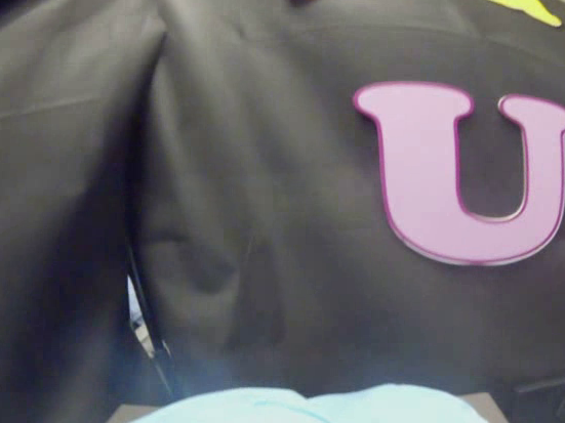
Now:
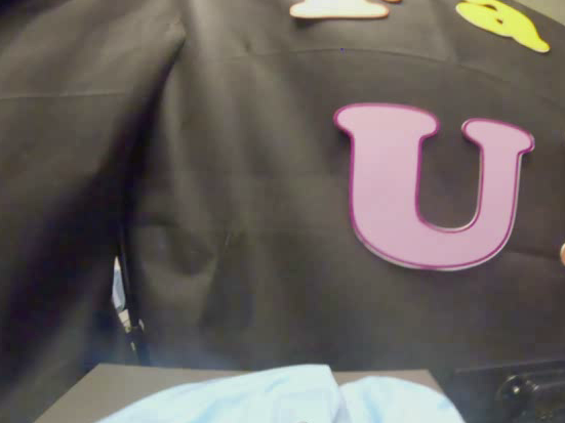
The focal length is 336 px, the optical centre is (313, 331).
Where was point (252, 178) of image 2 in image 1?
[263, 183]
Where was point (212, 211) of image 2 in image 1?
[228, 219]
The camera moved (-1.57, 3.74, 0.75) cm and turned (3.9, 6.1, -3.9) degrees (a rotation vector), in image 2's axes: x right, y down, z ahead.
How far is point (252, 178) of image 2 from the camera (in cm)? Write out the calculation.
Same point in image 1: (263, 183)
Lens distortion: too large to triangulate
Depth ≈ 47.3 cm
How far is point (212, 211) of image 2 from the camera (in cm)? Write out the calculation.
Same point in image 1: (228, 219)
Lens distortion: too large to triangulate
Depth ≈ 49.0 cm
